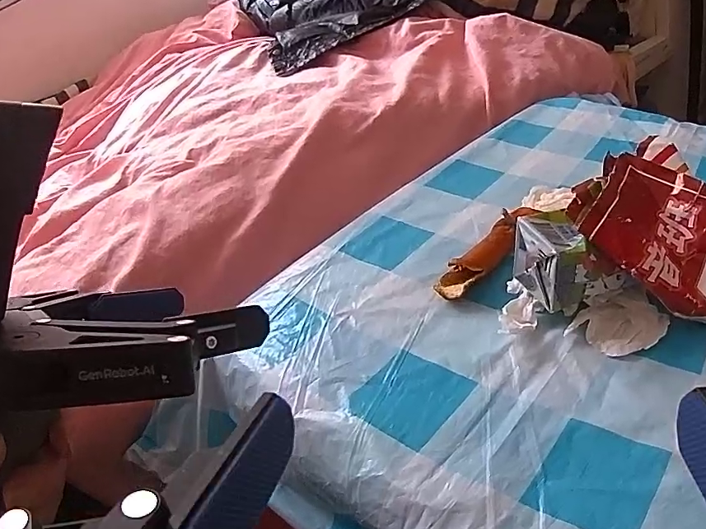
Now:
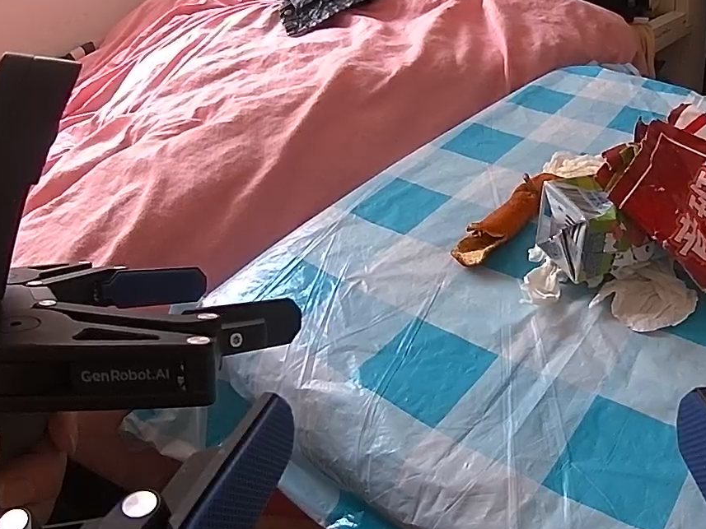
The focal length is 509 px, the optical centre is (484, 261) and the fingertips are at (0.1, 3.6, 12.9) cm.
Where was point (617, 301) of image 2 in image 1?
[591, 328]
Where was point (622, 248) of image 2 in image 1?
[593, 277]
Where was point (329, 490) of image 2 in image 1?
[324, 513]
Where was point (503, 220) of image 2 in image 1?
[482, 254]
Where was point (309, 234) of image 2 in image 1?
[300, 272]
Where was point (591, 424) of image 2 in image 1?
[565, 444]
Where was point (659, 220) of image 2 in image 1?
[627, 249]
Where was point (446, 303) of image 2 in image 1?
[429, 336]
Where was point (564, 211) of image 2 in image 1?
[537, 244]
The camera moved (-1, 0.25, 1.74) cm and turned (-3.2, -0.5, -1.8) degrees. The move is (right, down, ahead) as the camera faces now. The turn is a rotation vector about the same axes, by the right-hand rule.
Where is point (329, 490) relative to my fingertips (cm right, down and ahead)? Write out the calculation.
Match in image 1: (324, 513)
Lens distortion: too large to triangulate
Depth by eye ≈ 26.2 cm
Right of the camera ≈ -9.0 cm
Down from the camera ≈ 13.2 cm
From the fingertips = (right, down, depth) − fingertips = (-9.0, 13.2, 26.2) − (0.1, 3.6, 12.9) = (-9.1, 9.6, 13.3) cm
Would the fingertips close on that exact spot? no
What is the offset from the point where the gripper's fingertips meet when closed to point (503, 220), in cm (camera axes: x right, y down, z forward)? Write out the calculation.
Match in image 1: (482, 254)
Lens distortion: small
Corrected for the turn = (482, 254) rotated by (3.2, 0.5, 1.8) degrees = (487, 226)
Disparity in x = 487 − 503 = -16 px
Pixels from centre = 487 − 484 = 3 px
Depth = (focal length × move right − pixels from centre × move ahead) / disparity = (509 × (-1) − 3 × 1.74) / (-16) = (-509 − 5.22) / (-16) = -514.22 / (-16) = 32.1 cm
Right of the camera = (x − centre x) × depth / focal length = (503 − 484) × 32.1 / 509 = 1.2 cm
Down from the camera = (y − centre y) × depth / focal length = (220 − 261) × 32.1 / 509 = -2.6 cm
From the fingertips = (right, down, depth) − fingertips = (1.2, -2.6, 32.1) − (0.1, 3.6, 12.9) = (1.1, -6.2, 19.2) cm
Would the fingertips close on that exact spot? no
